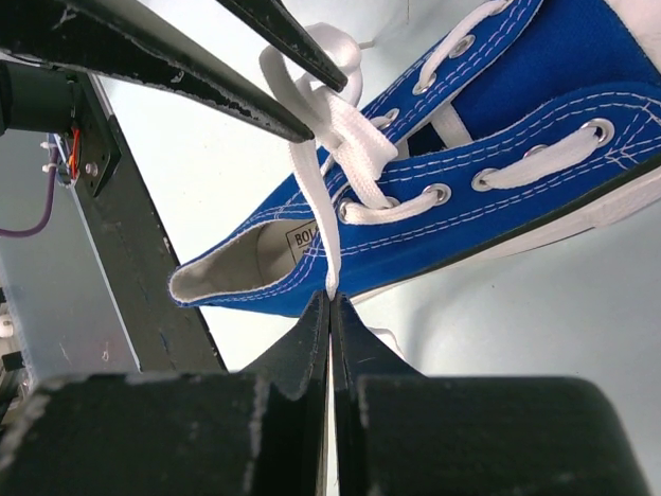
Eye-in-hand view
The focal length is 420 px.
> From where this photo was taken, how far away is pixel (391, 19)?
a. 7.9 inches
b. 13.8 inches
a.
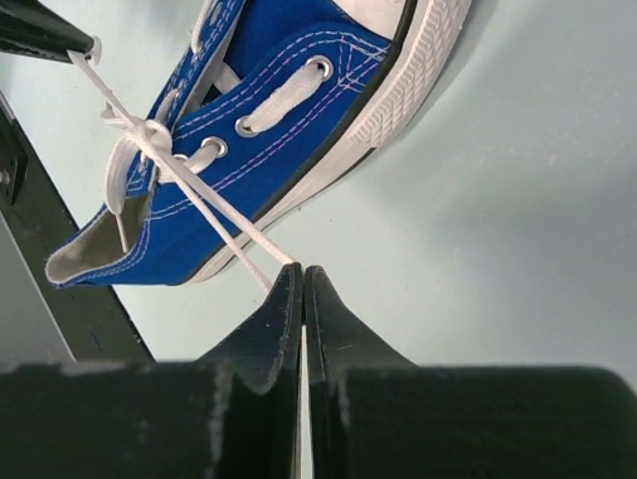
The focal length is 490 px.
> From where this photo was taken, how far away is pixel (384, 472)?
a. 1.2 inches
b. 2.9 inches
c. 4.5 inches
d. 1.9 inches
a.
